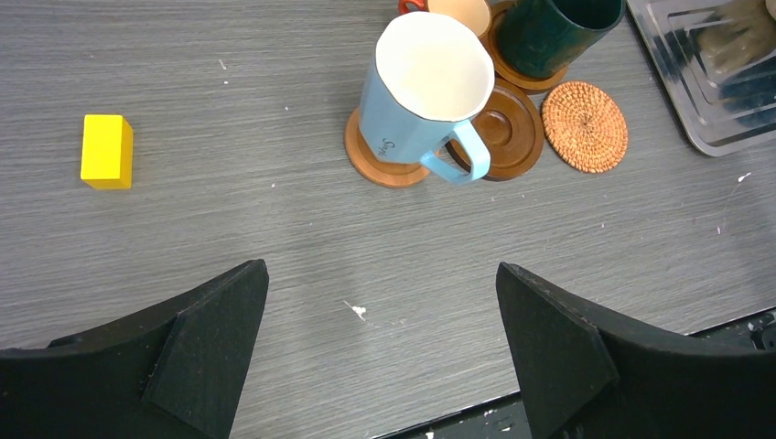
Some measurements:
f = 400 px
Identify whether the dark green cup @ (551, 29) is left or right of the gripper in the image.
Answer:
right
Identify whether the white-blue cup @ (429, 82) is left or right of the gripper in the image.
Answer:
right
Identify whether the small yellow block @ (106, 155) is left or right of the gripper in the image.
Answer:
left
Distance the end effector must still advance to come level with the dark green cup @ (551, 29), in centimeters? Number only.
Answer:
27.3
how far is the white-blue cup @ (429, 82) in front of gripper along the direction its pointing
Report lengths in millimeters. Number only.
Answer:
152
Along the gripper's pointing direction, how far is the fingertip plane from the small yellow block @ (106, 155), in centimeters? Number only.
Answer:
13.7
